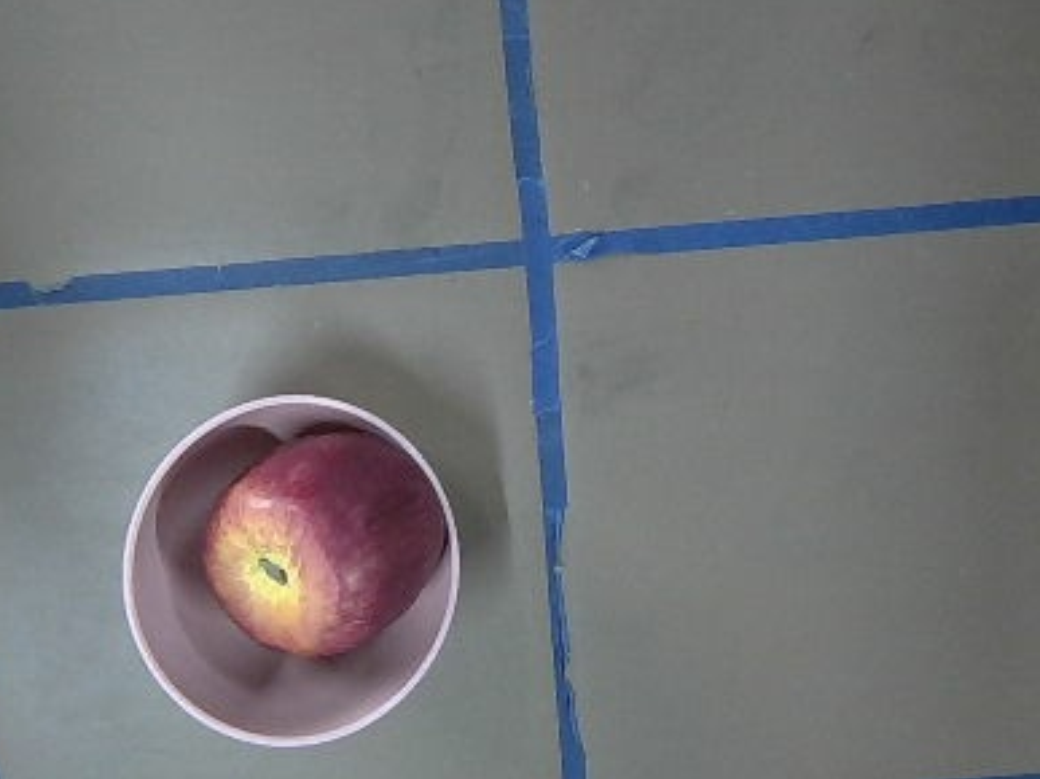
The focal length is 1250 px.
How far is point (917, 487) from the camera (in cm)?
48.3
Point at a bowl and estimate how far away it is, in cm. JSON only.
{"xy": [251, 691], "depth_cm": 47.3}
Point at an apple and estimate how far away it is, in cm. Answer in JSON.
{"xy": [323, 543], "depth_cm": 42.8}
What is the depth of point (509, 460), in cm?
48.2
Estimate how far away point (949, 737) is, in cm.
51.0
